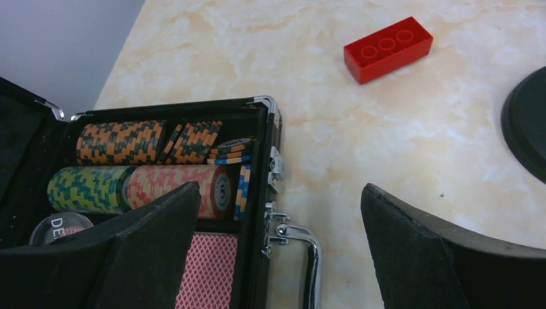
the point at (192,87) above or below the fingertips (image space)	above
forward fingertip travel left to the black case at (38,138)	9.2 centimetres
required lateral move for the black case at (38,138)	left
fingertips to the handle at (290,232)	4.4 centimetres
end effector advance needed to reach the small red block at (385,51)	13.3 centimetres
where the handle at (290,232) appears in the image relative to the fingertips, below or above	below
